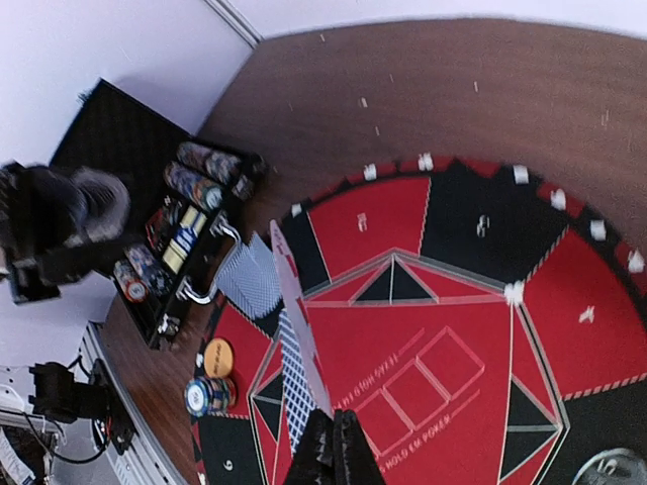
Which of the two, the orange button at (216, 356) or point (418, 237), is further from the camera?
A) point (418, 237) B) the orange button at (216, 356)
B)
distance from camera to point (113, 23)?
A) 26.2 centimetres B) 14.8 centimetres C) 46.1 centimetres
C)
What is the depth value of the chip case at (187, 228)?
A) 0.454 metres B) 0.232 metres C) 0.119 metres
A)
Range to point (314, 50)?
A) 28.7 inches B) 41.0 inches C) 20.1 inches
C)
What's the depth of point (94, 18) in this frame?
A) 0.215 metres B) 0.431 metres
B)
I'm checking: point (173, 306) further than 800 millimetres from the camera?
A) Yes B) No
B)
